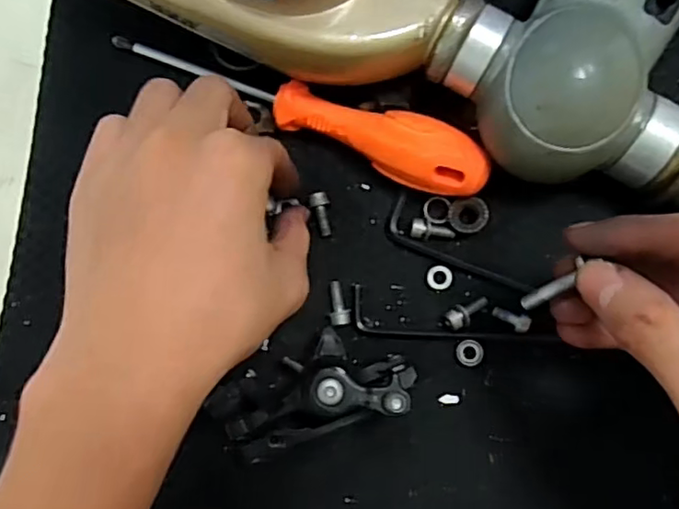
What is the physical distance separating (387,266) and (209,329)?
0.380 feet

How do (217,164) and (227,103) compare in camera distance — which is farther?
(227,103)

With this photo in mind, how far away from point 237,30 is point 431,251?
13.5 cm

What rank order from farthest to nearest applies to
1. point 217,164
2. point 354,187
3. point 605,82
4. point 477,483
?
1. point 354,187
2. point 477,483
3. point 605,82
4. point 217,164

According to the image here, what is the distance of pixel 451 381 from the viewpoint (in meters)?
0.283

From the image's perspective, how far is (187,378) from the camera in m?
0.199

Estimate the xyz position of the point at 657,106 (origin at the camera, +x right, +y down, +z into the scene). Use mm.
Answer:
(133, -62, 254)

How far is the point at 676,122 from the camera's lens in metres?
0.252

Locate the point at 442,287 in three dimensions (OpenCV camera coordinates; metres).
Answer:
(0.049, 0.016, 0.291)

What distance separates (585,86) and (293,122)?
5.19 inches

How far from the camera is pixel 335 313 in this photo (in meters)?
0.291

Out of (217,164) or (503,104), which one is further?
(503,104)

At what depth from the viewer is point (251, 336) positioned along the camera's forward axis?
8.62 inches

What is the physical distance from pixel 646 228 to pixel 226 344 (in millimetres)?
144

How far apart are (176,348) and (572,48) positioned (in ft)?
0.647

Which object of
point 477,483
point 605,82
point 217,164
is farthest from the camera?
point 477,483

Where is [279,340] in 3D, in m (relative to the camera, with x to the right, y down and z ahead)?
(-0.029, 0.042, 0.295)

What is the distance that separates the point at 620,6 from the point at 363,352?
19.2 cm

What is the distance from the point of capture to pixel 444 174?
10.83 inches

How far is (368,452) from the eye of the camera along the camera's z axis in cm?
28.0

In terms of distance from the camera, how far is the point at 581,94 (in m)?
0.249

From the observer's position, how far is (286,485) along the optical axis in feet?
0.924
